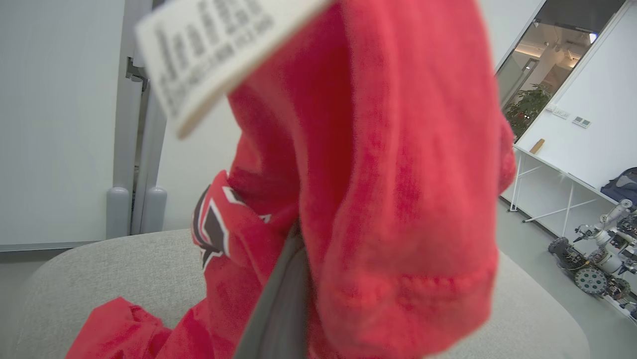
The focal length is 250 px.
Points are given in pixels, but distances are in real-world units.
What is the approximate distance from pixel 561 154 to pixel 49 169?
4165 mm

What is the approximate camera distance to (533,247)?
2566mm

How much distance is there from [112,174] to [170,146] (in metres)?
0.126

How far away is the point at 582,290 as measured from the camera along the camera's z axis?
2104 millimetres

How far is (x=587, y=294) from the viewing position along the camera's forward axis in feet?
6.793

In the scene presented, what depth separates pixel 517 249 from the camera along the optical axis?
238.5 cm

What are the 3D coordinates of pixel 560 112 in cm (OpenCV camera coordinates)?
(295.5, -80.7, 285.9)

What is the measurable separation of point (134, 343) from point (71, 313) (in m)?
0.142

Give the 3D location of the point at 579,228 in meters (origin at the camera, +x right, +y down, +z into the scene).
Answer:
(2.919, 0.557, 2.594)

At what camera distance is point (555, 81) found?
3146 millimetres

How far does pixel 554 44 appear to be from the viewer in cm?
320.6

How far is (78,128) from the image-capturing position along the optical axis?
1.373 ft

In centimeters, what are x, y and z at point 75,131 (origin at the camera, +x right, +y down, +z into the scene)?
(-43.2, -8.3, 41.8)

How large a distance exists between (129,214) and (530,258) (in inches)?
123.69

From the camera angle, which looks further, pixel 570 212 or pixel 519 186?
pixel 519 186

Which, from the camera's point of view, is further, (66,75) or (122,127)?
(122,127)

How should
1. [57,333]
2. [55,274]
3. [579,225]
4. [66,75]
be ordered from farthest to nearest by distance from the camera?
[579,225] → [66,75] → [55,274] → [57,333]

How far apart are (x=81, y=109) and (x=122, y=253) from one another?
30.2 centimetres

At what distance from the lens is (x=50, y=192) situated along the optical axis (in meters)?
0.451

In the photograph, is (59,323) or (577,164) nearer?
(59,323)

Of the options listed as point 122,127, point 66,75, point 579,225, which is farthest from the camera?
point 579,225

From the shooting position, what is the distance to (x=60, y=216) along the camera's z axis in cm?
48.6

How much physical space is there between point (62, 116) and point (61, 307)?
0.347 meters
